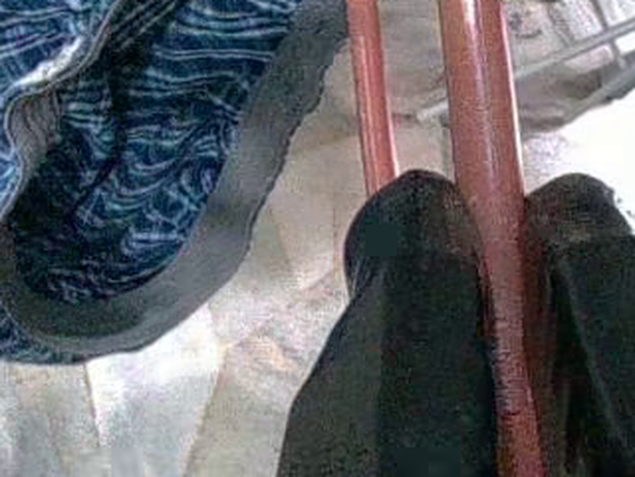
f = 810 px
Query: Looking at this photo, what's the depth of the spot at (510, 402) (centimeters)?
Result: The distance from the camera to the spot at (510, 402) is 8.6 cm.
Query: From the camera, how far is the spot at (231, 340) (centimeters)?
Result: In camera coordinates, the spot at (231, 340) has a depth of 100.5 cm.
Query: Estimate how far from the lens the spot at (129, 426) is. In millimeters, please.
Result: The depth of the spot at (129, 426) is 912 mm.
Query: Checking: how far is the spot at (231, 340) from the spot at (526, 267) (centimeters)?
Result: The direct distance between the spot at (231, 340) and the spot at (526, 267) works out to 93.2 cm.
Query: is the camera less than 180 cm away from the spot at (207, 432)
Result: Yes.
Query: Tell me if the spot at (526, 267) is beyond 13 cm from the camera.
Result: No.
